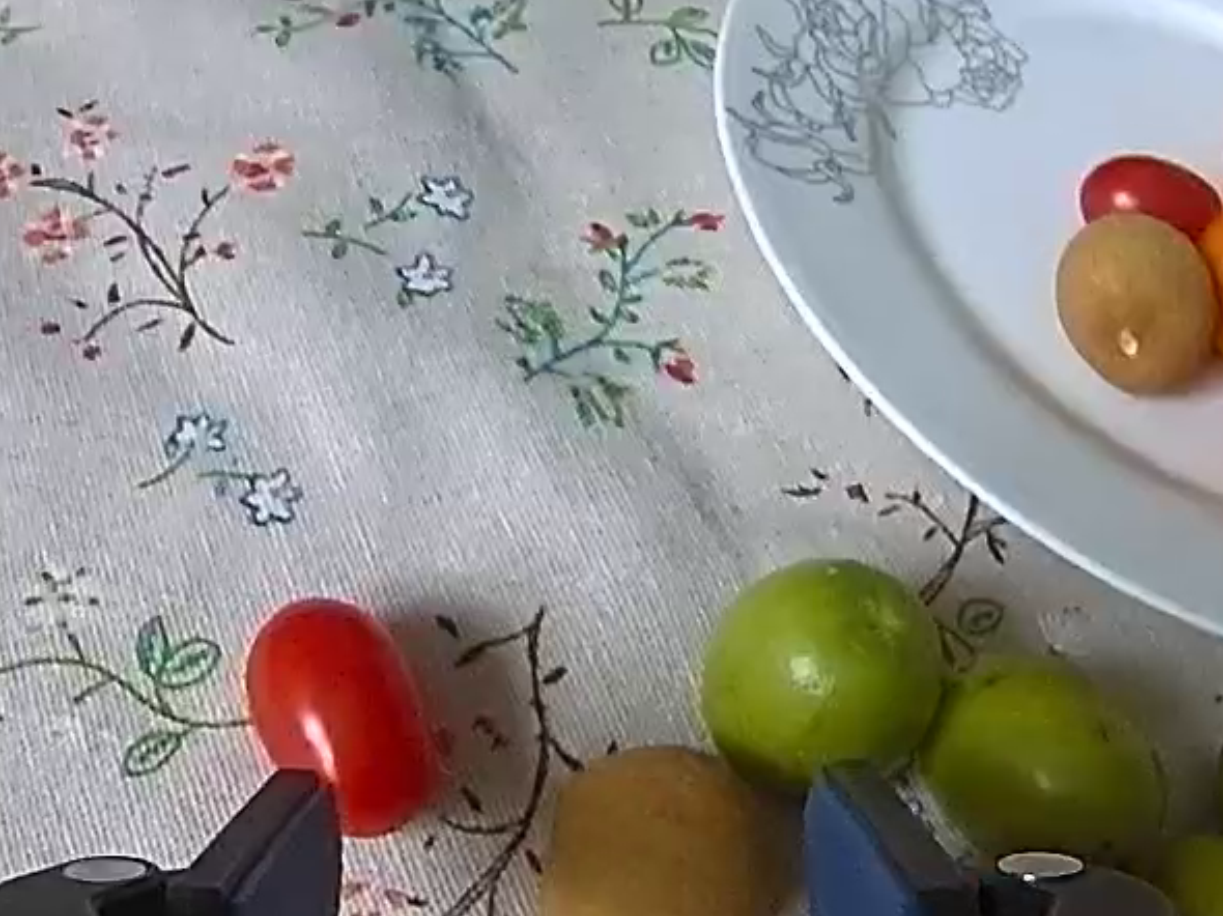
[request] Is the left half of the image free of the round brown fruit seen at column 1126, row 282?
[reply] yes
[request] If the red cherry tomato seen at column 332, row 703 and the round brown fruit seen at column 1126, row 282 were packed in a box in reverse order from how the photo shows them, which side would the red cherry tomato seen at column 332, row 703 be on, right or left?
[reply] right
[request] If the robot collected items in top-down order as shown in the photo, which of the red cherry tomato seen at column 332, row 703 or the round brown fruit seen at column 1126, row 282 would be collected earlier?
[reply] the round brown fruit
